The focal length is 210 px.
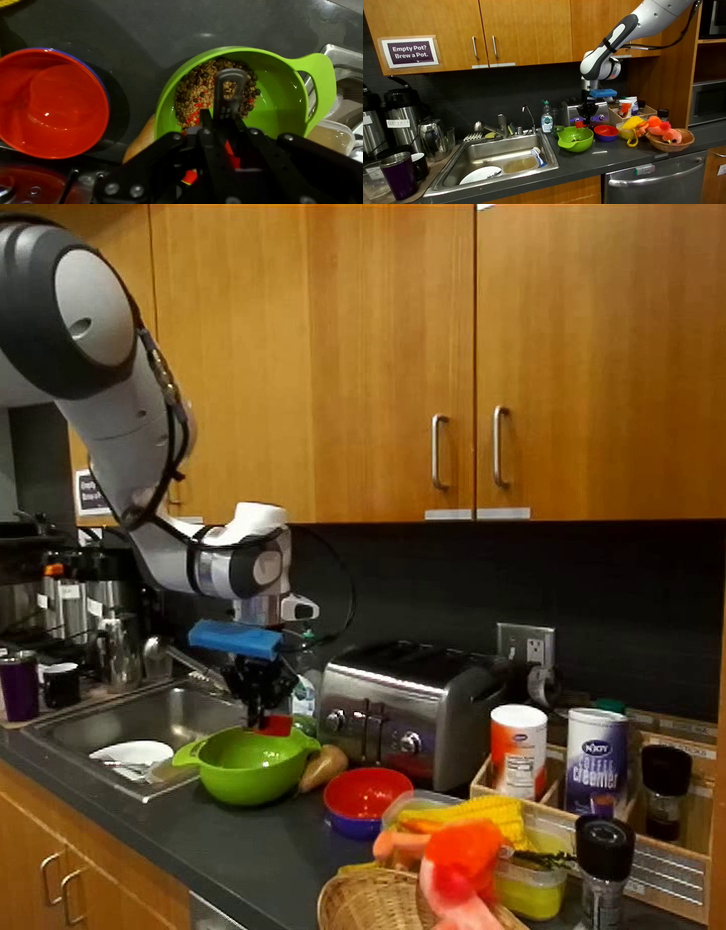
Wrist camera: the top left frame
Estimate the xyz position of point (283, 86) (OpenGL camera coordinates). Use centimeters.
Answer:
(13.3, 2.1, -27.3)

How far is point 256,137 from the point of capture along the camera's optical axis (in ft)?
0.398

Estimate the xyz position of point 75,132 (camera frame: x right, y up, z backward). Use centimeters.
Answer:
(-15.1, -4.3, -29.8)

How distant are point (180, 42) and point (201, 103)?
93mm

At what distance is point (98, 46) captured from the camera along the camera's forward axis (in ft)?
0.912

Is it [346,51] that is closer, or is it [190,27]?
[190,27]

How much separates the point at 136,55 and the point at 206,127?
19.3 cm

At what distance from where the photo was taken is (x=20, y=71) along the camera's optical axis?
25.7 cm

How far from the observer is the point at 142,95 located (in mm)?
311

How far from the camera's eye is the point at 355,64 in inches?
13.08

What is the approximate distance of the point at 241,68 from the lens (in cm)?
28.6

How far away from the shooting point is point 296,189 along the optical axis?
2.89 inches

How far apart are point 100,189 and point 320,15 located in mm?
350

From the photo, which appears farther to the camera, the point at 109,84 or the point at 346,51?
the point at 346,51

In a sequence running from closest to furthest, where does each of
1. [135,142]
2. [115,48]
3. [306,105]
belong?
[306,105]
[115,48]
[135,142]

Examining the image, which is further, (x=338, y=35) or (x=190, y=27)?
(x=338, y=35)

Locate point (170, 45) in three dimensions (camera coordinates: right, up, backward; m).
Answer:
(-0.016, 0.079, -0.287)

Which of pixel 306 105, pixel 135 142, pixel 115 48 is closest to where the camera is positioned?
pixel 306 105

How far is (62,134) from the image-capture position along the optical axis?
295mm

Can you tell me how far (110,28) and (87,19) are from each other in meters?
0.028

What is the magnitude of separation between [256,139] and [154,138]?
14.1 cm

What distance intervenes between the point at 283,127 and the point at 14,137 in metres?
0.359

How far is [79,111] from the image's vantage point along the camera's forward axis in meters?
0.301
